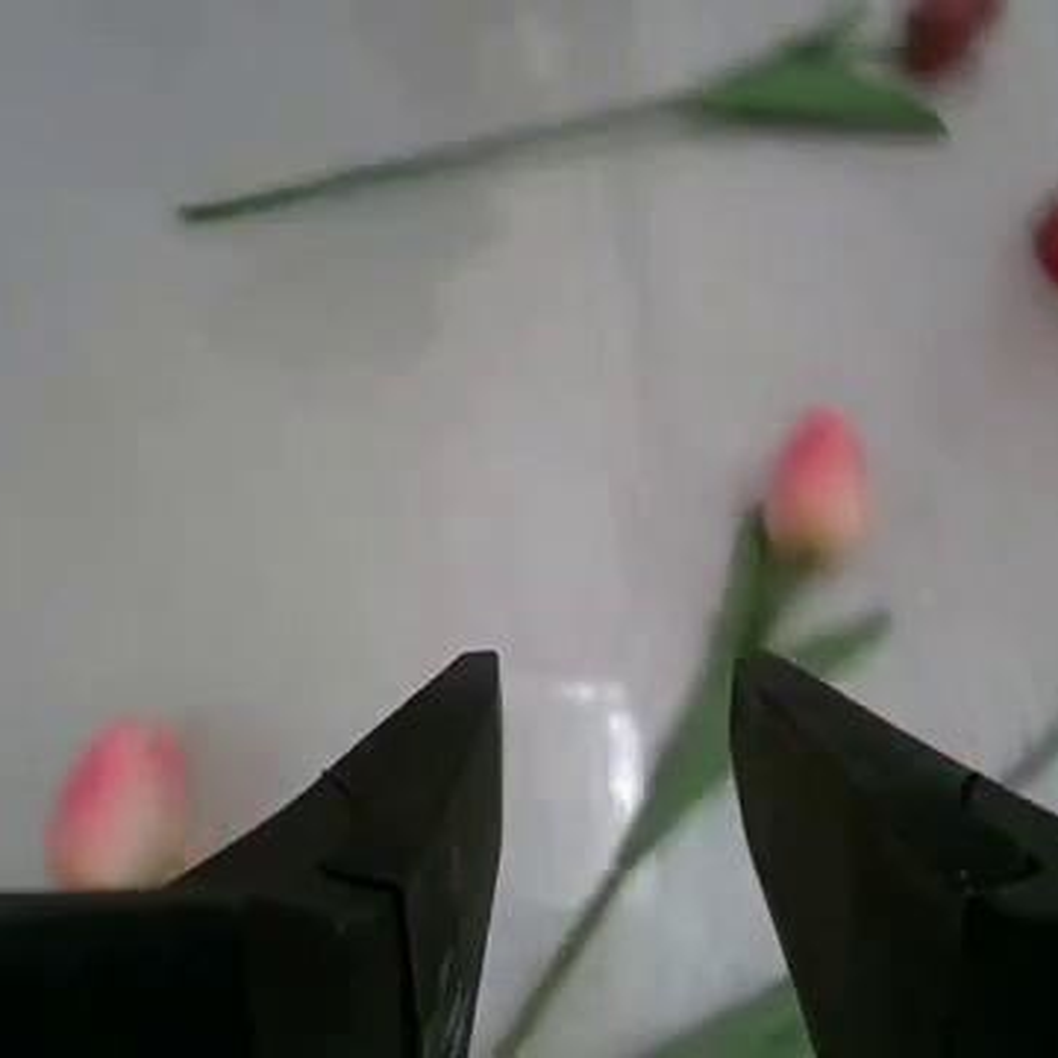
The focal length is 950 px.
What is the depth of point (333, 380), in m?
0.313
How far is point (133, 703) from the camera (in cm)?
26.9
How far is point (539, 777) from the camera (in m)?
0.275
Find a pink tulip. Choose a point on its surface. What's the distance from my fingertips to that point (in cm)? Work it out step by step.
Where the fingertips would meet: pixel (618, 696), depth ~ 10.9 cm
Pink tulip: pixel (119, 824), depth ~ 22.8 cm
Forward = object depth - fingertip depth = 22.8 - 10.9 = 11.9 cm
Right of the fingertips ~ -10.9 cm
Down from the fingertips ~ 5.1 cm
Distance = sqrt(forward**2 + right**2 + down**2) = sqrt(11.9**2 + (-10.9)**2 + 5.1**2) = 16.9 cm
